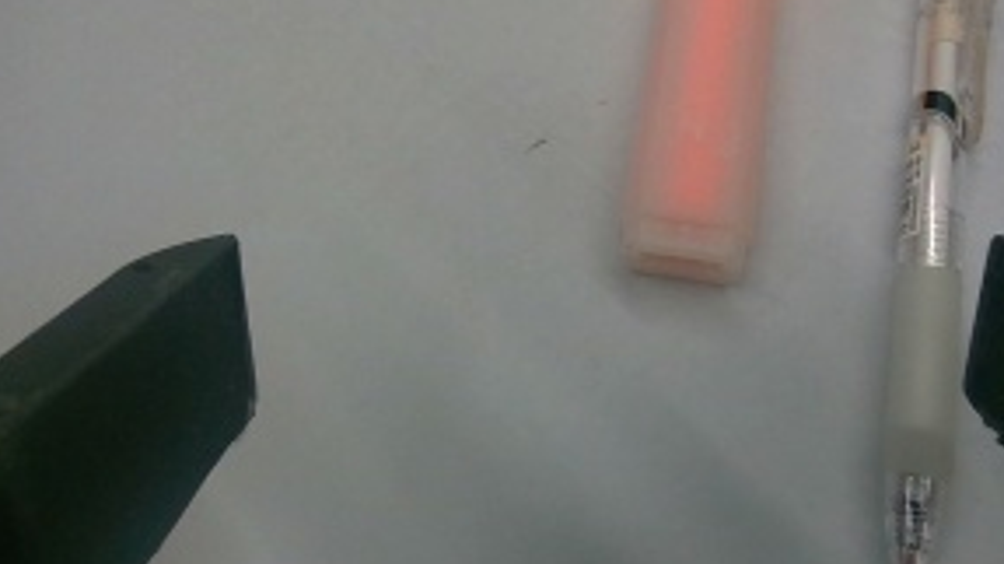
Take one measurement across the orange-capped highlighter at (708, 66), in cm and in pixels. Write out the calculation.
True size: about 2.4 cm
Edge pixels: (653, 57), (764, 75)
Apparent size = sqrt((764 - 653)^2 + (75 - 57)^2) = 112 px
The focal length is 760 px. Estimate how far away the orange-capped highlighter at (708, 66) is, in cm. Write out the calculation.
Depth = focal length * true size / apparent size = 760 * 2.4 / 112 = 16.3 cm
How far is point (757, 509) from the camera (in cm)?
12.9
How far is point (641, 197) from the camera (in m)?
0.148
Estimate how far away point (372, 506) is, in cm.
13.4
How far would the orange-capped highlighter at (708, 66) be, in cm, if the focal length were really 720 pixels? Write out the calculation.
Depth = focal length * true size / apparent size = 720 * 2.4 / 112 = 15.4 cm
